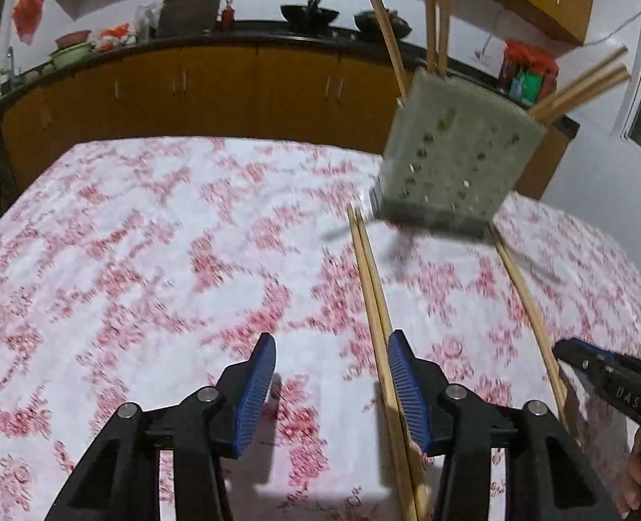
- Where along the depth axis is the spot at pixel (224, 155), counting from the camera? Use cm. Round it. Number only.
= 30
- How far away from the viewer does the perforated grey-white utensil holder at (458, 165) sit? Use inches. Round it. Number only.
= 8
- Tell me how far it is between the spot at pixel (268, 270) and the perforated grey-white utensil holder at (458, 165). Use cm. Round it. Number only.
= 18
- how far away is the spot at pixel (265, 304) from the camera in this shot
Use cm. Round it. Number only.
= 17
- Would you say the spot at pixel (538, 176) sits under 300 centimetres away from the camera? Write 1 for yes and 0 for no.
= 1
